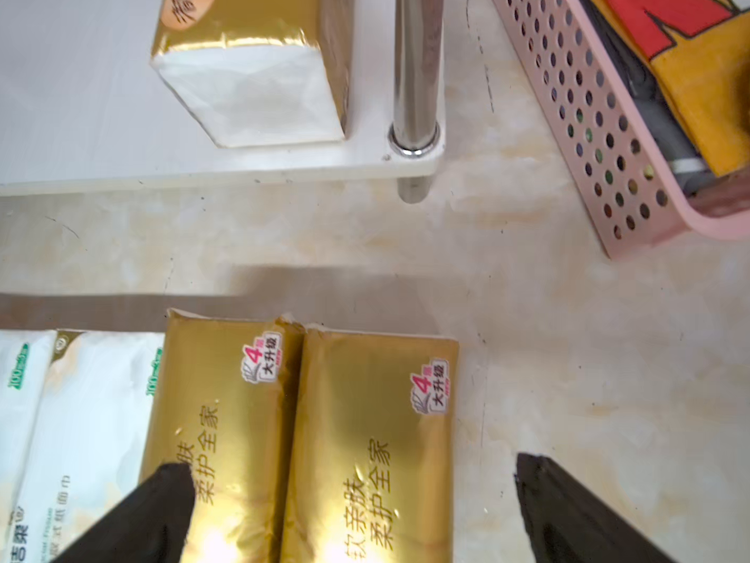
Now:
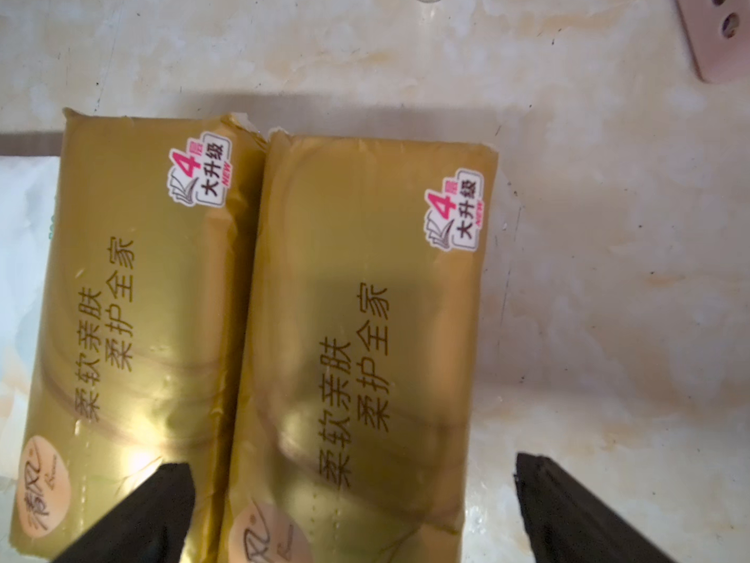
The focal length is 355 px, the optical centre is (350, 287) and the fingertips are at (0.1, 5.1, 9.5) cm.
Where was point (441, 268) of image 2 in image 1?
[423, 427]
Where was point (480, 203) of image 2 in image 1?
[447, 380]
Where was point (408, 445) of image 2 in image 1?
[407, 560]
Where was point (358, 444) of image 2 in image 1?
[372, 560]
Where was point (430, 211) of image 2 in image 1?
[414, 388]
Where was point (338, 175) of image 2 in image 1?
[353, 361]
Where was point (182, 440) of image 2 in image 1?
[246, 557]
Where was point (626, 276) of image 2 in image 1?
[574, 406]
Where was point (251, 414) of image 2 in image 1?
[295, 537]
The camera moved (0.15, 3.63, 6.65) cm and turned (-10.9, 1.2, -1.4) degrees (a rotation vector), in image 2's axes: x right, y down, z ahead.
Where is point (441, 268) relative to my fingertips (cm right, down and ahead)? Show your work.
Match in image 1: (423, 427)
Lens distortion: small, but non-square pixels can throw off triangulation
Depth by eye ~ 11.3 cm
Right of the camera = (x - centre x) * depth / focal length = (441 - 350) * 11.3 / 355 = 2.9 cm
Down from the camera = (y - centre y) * depth / focal length = (268 - 287) * 11.3 / 355 = -0.6 cm
Offset = (right, down, depth) - fingertips = (2.9, -0.6, 11.3) - (0.1, 5.1, 9.5) = (2.8, -5.7, 1.8) cm
Between the fingers? no
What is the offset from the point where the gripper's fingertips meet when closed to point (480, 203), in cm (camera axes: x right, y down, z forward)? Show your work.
Match in image 1: (447, 380)
Lens distortion: small, but non-square pixels can throw off triangulation
Depth by eye ~ 11.8 cm
Right of the camera ~ 4.3 cm
Down from the camera ~ -2.6 cm
Offset = (right, down, depth) - fingertips = (4.3, -2.6, 11.8) - (0.1, 5.1, 9.5) = (4.2, -7.7, 2.3) cm
Between the fingers? no
